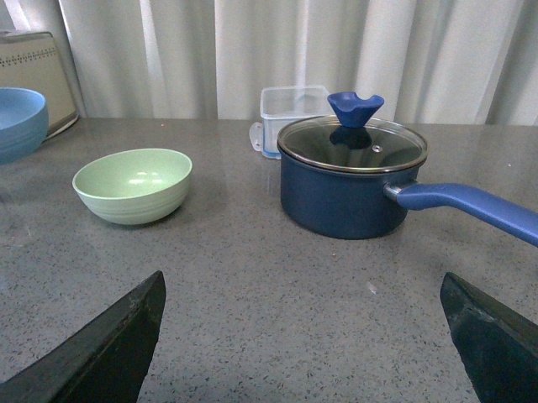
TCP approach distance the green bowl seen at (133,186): 12.9 in.
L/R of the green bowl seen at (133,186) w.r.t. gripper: Left.
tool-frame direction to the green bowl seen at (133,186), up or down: Down.
